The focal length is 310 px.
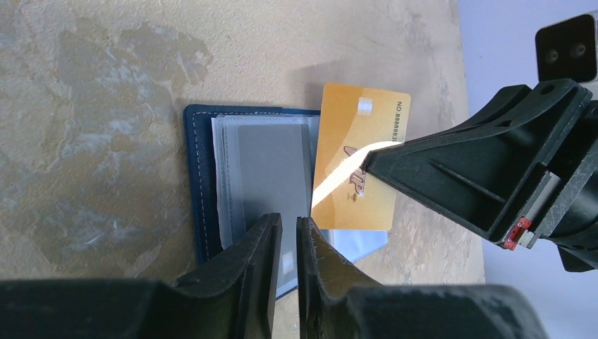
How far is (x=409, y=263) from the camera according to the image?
31.5 centimetres

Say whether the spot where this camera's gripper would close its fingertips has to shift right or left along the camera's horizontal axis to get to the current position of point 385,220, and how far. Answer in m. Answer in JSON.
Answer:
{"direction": "right", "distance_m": 0.060}

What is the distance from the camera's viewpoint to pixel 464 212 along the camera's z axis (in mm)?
184

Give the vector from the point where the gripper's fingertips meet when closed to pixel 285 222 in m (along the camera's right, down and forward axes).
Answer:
(-0.002, 0.004, 0.019)

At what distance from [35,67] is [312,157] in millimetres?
128

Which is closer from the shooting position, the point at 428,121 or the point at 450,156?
the point at 450,156

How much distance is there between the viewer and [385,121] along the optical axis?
0.181m

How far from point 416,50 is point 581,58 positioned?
17.1 centimetres

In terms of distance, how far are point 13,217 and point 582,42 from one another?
29.8 centimetres

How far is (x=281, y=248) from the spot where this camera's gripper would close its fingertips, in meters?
0.024

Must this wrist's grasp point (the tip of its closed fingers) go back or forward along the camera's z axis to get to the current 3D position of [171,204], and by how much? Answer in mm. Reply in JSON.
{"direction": "back", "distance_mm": 22}

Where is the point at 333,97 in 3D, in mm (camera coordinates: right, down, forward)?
(18, -42, 174)

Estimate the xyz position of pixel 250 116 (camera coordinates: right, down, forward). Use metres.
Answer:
(-0.026, -0.027, 0.150)

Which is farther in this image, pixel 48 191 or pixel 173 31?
pixel 173 31

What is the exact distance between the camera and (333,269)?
0.081 m

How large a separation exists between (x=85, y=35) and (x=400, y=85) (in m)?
0.273

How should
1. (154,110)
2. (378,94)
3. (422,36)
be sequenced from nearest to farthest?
(154,110), (378,94), (422,36)

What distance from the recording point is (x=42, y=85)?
0.095 meters

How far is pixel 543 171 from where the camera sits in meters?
0.165

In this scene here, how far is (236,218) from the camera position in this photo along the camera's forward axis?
0.142 meters

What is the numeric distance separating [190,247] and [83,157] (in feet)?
0.179

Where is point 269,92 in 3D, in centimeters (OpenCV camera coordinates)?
(-1.9, -4.4, 16.9)

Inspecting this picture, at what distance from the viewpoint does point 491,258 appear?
639 mm

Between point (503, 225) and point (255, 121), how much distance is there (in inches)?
5.90

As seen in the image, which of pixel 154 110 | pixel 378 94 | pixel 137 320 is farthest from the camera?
pixel 378 94

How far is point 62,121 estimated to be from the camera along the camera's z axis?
0.325ft

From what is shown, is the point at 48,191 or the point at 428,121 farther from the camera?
the point at 428,121
